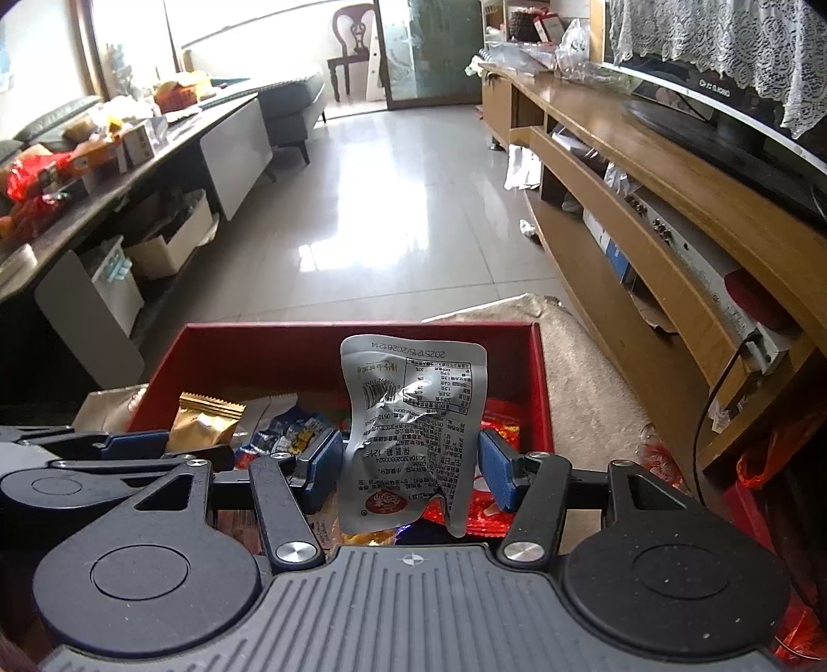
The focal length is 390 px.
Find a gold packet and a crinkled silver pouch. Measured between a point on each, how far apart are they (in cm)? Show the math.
Gold packet: at (204, 419), depth ≈ 19.0 cm
Crinkled silver pouch: at (414, 409), depth ≈ 13.6 cm
Offset across the image ≈ 11.7 cm
Depth offset = 19.0 - 13.6 = 5.4 cm
Total distance = √(offset across the image² + depth offset²) = √(11.7² + 5.4²) = 12.9 cm
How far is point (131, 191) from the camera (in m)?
0.525
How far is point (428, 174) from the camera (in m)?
1.248
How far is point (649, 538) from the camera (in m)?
0.054
